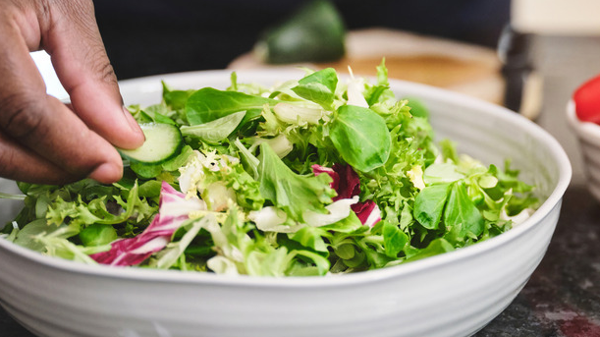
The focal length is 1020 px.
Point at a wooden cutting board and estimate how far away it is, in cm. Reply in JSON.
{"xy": [422, 64], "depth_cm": 86.6}
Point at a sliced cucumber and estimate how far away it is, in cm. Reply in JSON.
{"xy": [156, 143], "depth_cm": 46.4}
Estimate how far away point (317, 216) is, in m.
0.440
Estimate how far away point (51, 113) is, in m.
0.409
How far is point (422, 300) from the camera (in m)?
0.405
